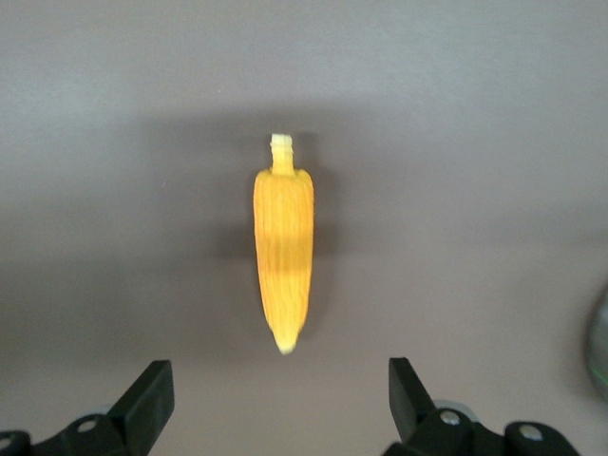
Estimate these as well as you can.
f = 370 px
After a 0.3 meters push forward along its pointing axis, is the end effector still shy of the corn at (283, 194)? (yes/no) no
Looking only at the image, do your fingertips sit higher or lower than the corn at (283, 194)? lower
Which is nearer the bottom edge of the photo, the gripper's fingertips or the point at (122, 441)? the point at (122, 441)
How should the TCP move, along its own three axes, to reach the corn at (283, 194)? left 0.006 meters / up 0.072 meters / forward 0.142 meters
